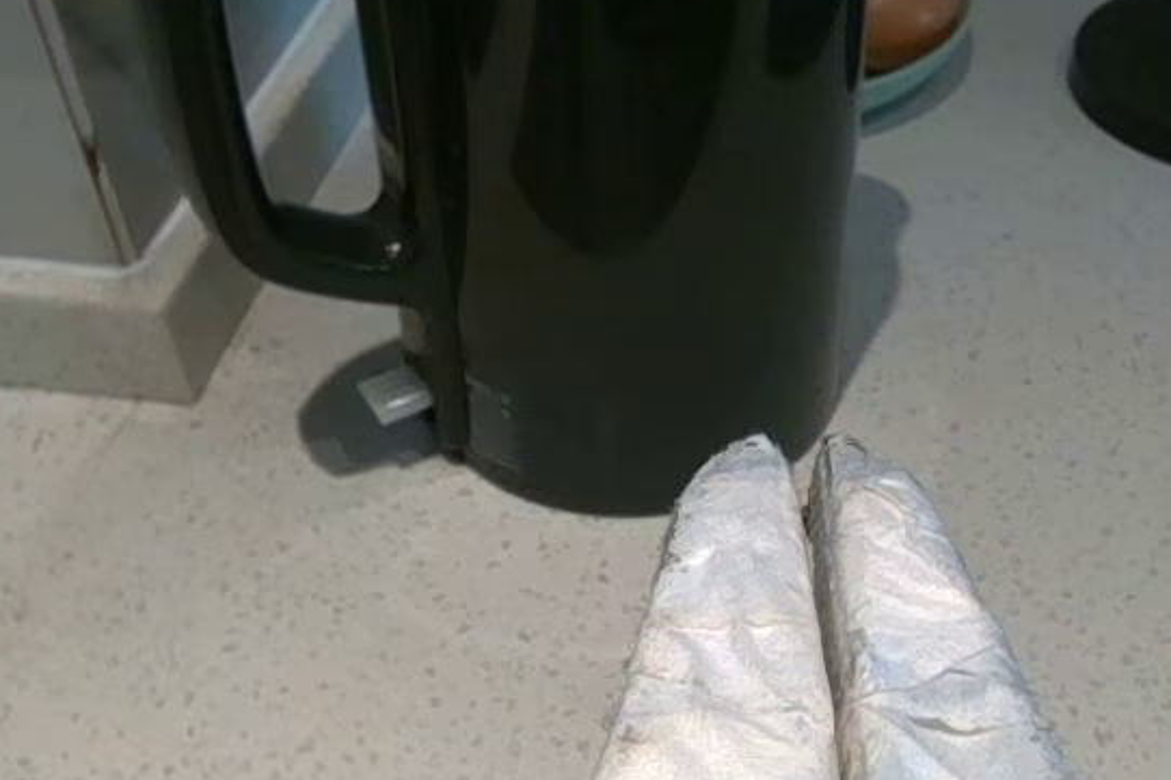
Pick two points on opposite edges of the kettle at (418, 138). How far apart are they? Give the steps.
Real size ~ 17.4 cm
Edge pixels: (178, 138), (854, 138)
Apparent size = 854 - 178 = 676 px
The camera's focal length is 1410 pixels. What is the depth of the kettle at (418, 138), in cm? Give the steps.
Distance = focal length * real size / apparent size = 1410 * 17.4 / 676 = 36.3 cm
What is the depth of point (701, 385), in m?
0.41
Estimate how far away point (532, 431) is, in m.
0.42
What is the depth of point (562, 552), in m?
0.43
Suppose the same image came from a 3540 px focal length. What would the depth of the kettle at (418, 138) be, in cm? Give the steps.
Distance = focal length * real size / apparent size = 3540 * 17.4 / 676 = 91.1 cm
